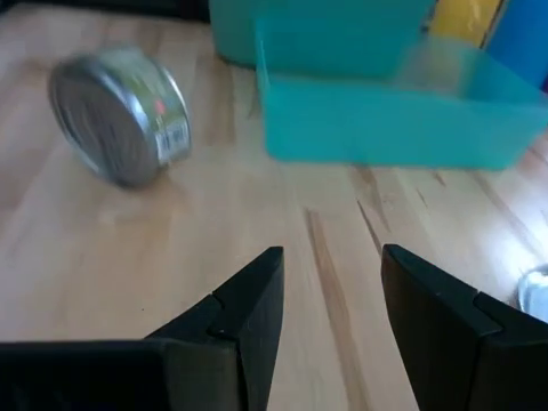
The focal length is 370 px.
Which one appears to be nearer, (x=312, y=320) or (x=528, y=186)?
(x=312, y=320)

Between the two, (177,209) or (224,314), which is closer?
(224,314)

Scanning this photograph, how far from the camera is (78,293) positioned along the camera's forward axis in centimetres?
19.6

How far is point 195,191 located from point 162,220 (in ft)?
0.115

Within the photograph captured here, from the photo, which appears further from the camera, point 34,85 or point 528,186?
point 34,85

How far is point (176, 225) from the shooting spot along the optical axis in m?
0.239

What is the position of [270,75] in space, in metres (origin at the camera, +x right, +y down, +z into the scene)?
(-0.004, -0.152, 0.437)

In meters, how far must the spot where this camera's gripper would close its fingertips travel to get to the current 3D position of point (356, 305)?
0.108

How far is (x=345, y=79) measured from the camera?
17.84 inches

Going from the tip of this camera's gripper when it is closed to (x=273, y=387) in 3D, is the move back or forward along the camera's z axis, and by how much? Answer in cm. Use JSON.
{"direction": "forward", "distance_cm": 6.0}

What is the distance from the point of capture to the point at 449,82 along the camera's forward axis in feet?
1.438

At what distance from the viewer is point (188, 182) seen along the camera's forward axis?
27.3 cm

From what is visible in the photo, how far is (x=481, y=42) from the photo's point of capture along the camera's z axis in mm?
426

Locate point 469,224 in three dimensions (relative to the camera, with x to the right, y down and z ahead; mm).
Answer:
(149, 14, 269)

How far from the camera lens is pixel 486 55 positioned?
37.5cm

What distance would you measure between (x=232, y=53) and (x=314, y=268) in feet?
1.022

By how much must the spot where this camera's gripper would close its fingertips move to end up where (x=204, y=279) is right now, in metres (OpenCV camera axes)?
(-0.058, 0.023, 0.102)

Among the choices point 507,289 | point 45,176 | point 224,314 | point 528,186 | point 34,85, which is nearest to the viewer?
point 224,314

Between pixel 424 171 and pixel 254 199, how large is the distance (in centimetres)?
15.6

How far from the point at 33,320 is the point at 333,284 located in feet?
0.496

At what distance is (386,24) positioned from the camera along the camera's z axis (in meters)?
0.406

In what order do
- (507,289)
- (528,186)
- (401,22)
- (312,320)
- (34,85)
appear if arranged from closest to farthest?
(312,320) → (507,289) → (528,186) → (34,85) → (401,22)

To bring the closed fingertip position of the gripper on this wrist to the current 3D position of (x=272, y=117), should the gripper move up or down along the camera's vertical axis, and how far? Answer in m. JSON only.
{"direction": "up", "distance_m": 0.084}

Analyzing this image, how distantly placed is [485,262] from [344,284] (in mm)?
106

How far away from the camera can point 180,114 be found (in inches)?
9.17

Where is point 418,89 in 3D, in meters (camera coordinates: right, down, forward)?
(0.184, -0.148, 0.456)

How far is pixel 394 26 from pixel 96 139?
13.41 inches
